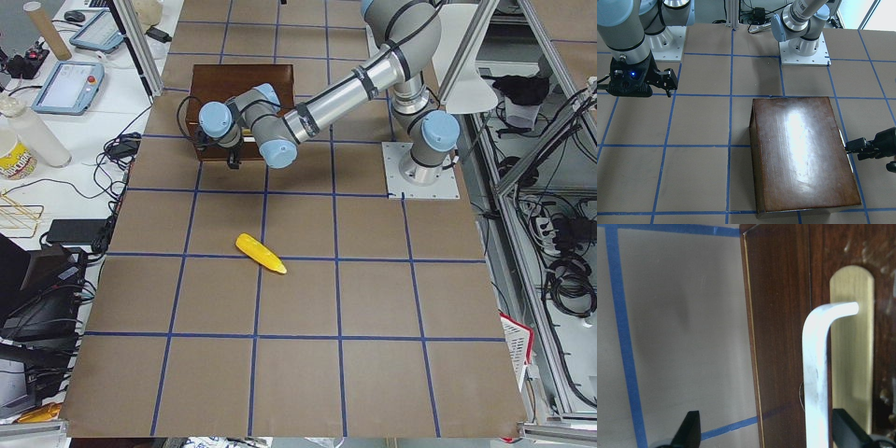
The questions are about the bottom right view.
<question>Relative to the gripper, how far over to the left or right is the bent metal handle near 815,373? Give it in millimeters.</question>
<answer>27 millimeters to the right</answer>
